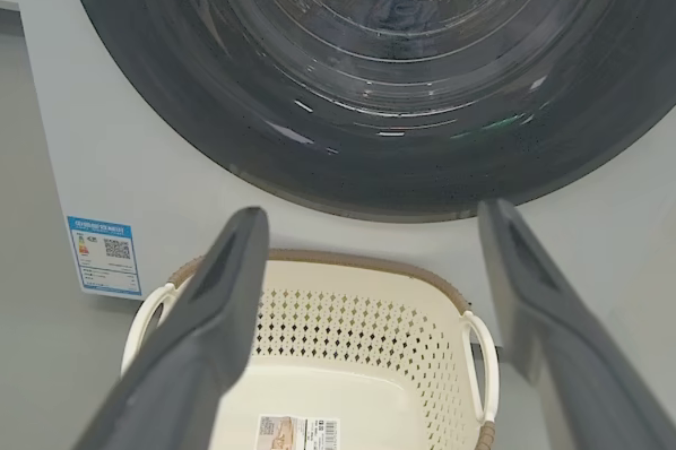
(1) Starting at the blue label at pixel (103, 253) and applying the offset to the paper label at pixel (296, 443) twice, on which side of the paper label at pixel (296, 443) do you land, left or right?
Solution: right
(2) Suppose I flip the picture like a mirror. Where does the blue label at pixel (103, 253) land relative to the paper label at pixel (296, 443): left or right?
Solution: right
(3) If a printer prints this photo starting from its bottom edge, which of the blue label at pixel (103, 253) or the paper label at pixel (296, 443) gets printed first?
Solution: the paper label
